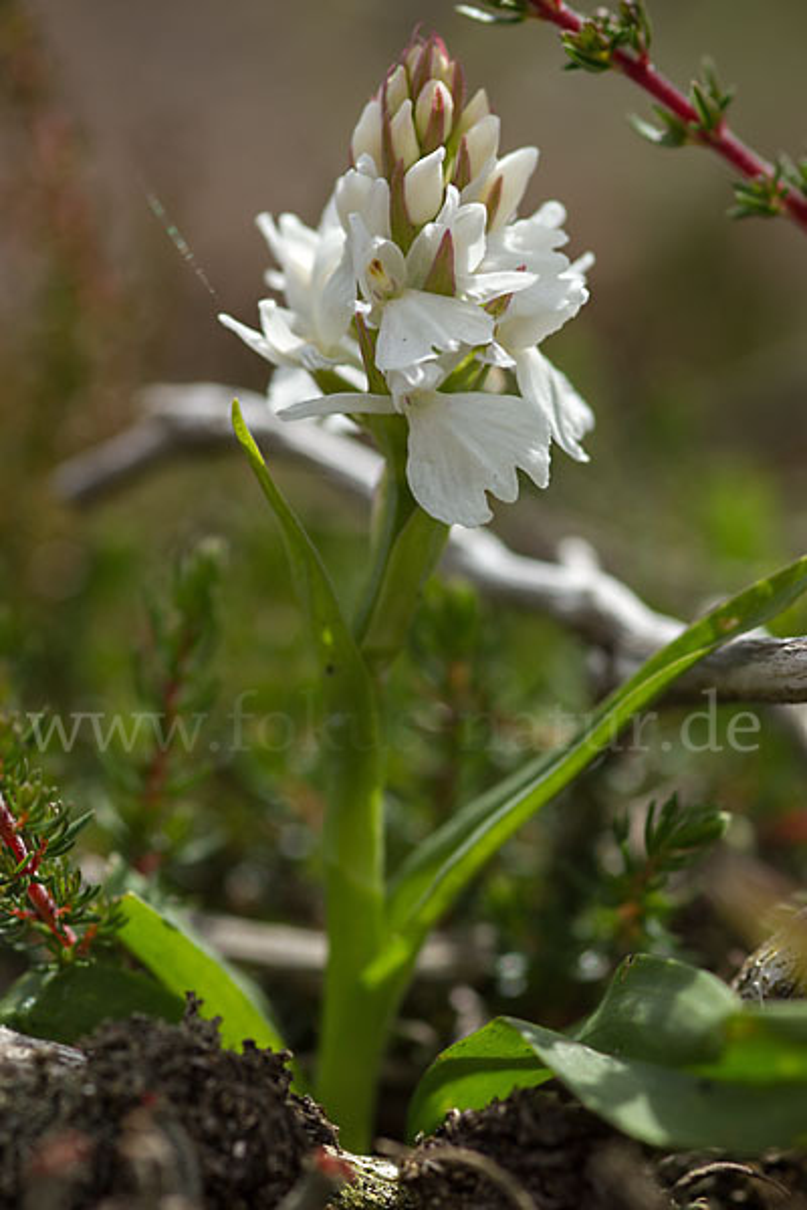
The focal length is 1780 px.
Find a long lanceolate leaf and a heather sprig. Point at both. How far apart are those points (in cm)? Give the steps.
Long lanceolate leaf: pixel (341, 821), depth ≈ 23.9 cm
Heather sprig: pixel (170, 708), depth ≈ 27.4 cm
Offset in the image plane ≈ 3.1 cm
Depth offset = 27.4 - 23.9 = 3.5 cm
Total distance = √(offset in the image plane² + depth offset²) = √(3.1² + 3.5²) = 4.7 cm
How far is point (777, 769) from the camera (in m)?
0.347
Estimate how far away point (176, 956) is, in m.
0.228
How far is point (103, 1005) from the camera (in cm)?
22.3
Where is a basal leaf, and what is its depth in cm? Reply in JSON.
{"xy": [196, 973], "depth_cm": 22.9}
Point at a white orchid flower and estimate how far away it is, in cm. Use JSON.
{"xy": [430, 293], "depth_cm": 21.6}
